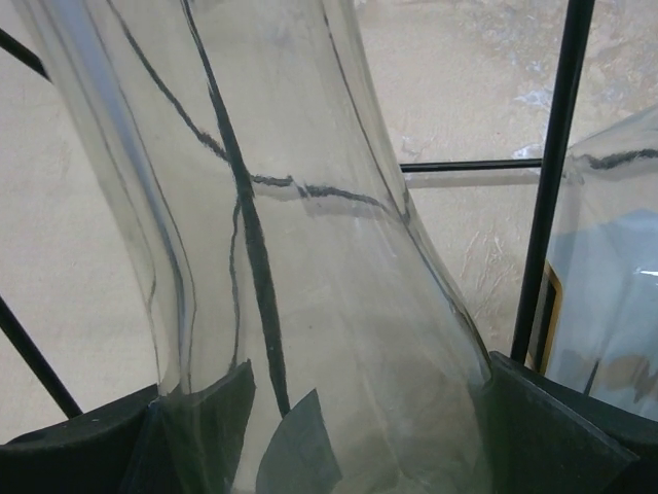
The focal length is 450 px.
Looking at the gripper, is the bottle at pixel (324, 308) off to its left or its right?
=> left
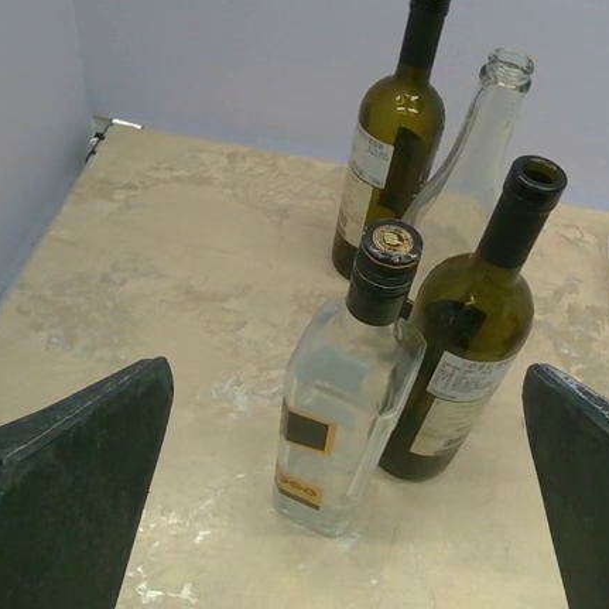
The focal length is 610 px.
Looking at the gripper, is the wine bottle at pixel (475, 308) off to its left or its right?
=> right
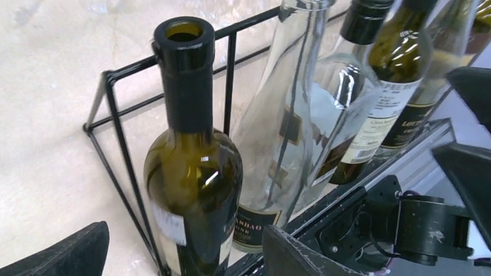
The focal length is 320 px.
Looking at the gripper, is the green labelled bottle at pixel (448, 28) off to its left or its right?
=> right
